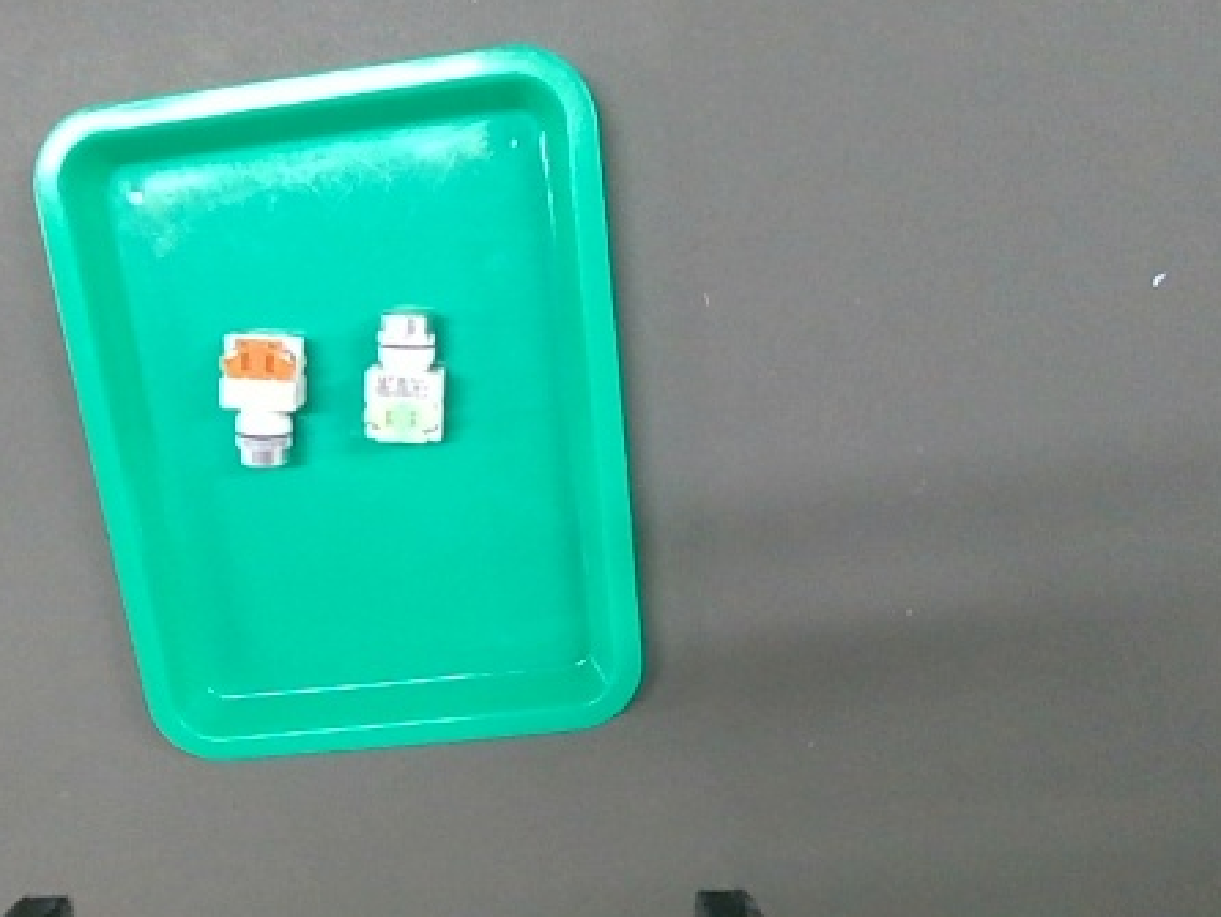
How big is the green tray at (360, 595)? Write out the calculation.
Actual span ~ 33.2 cm
Opposite edges: (306, 77), (381, 746)
Span in the image = sqrt((381 - 306)**2 + (746 - 77)**2) = 673 px
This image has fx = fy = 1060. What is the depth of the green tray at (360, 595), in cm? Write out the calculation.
Distance from the camera = focal length * actual span / span in the image = 1060 * 33.2 / 673 = 52.3 cm
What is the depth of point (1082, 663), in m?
0.556
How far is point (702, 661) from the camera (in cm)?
57.0
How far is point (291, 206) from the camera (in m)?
0.518
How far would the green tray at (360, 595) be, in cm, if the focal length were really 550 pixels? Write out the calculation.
Distance from the camera = focal length * actual span / span in the image = 550 * 33.2 / 673 = 27.1 cm
